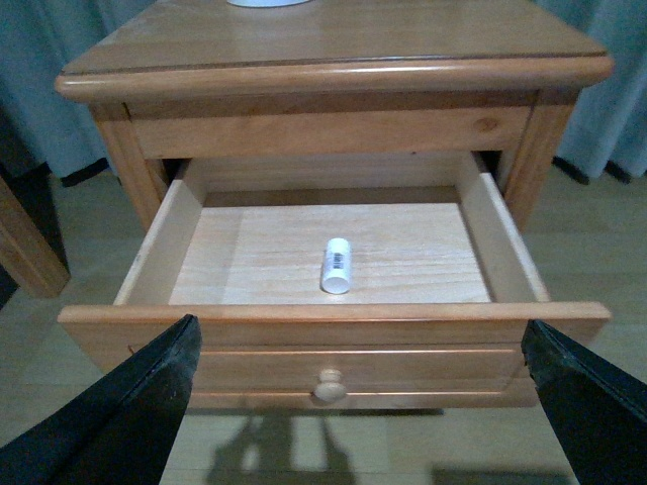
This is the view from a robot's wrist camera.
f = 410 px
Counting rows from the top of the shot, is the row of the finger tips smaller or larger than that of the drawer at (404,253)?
larger

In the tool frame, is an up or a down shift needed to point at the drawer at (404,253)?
down

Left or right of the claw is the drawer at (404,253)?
right

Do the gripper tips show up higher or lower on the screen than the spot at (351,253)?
lower

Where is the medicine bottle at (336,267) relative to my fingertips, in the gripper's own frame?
right 0.004 m, down 0.145 m, forward 0.256 m

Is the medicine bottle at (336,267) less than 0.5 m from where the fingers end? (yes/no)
yes

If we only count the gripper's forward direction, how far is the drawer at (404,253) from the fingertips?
0.303 m

